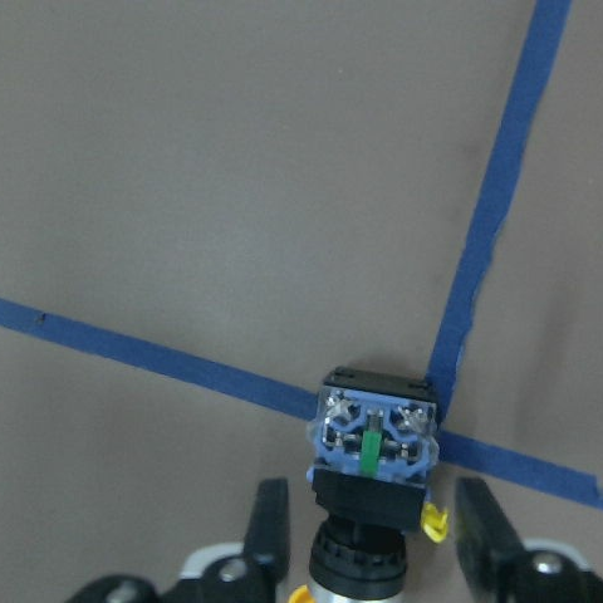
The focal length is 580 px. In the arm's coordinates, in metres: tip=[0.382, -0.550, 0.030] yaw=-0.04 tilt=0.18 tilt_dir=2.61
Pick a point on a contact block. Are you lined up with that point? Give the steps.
Contact block: at (373, 441)
Going straight down, the gripper lands at: (371, 511)
Offset right in the image: about 0.001 m
Offset up in the image: about 0.021 m
Image right, in the arm's axes = (cos(yaw), sin(yaw)) = (cos(-0.04), sin(-0.04)) = (0.999, -0.040)
Image up, in the arm's axes = (-sin(yaw), cos(yaw)) = (0.040, 0.999)
Move = offset right * image right + offset up * image up = 0.001 * (0.999, -0.040) + 0.021 * (0.040, 0.999) = (0.002, 0.021) m
New position = tip + move = (0.382, -0.550) + (0.002, 0.021) = (0.384, -0.529) m
Length of the move = sqrt(0.002^2 + 0.021^2) = 0.021 m
Lined up (within 0.02 m)? 0.021 >= 0.02, so no
